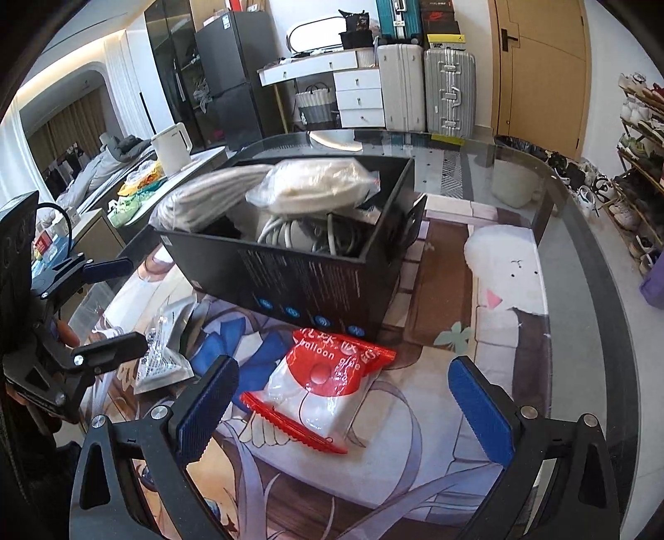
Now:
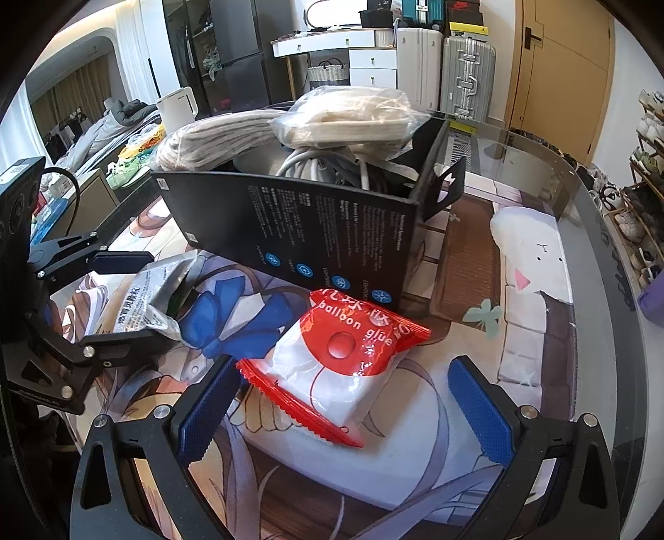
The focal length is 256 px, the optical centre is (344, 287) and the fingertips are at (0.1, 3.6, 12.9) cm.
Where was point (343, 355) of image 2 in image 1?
[322, 381]
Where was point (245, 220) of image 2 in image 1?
[238, 273]
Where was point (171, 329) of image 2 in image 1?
[184, 367]
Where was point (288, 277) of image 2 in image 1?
[281, 317]
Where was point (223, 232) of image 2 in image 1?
[222, 281]
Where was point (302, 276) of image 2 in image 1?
[291, 316]
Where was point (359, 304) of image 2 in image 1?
[331, 338]
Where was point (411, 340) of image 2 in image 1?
[378, 364]
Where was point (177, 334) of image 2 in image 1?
[190, 371]
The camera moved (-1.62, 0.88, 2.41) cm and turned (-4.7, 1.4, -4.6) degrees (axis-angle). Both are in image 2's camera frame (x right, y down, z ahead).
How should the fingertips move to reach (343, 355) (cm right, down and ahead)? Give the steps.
In image 1: (322, 381)
Lens distortion: small
Without the rotation = (322, 381) rotated by (4.7, -1.4, 4.6) degrees = (310, 356)
Shift in x = 310 - 343 = -33 px
Pixels from centre = 310 - 344 = -34 px
Depth = (focal length * move right - pixels from centre * move ahead) / shift = (256 * (-1.62) - (-34) * 2.41) / (-33) = (-414.72 - (-81.94)) / (-33) = -332.78 / (-33) = 10.1 cm
Right of the camera = (x - centre x) * depth / focal length = (343 - 344) * 10.1 / 256 = 0.0 cm
Down from the camera = (y - centre y) * depth / focal length = (355 - 287) * 10.1 / 256 = 2.7 cm
From the fingertips = (right, down, depth) - fingertips = (0.0, 2.7, 10.1) - (0.1, 3.6, 12.9) = (-0.1, -0.9, -2.8) cm
Between the fingers? maybe
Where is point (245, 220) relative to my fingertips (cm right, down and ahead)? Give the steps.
In image 1: (238, 273)
Lens distortion: too large to triangulate
Depth by eye ~ 12.1 cm
Right of the camera ~ -5.1 cm
Down from the camera ~ -3.5 cm
From the fingertips = (right, down, depth) - fingertips = (-5.1, -3.5, 12.1) - (0.1, 3.6, 12.9) = (-5.2, -7.1, -0.8) cm
Between the fingers? no
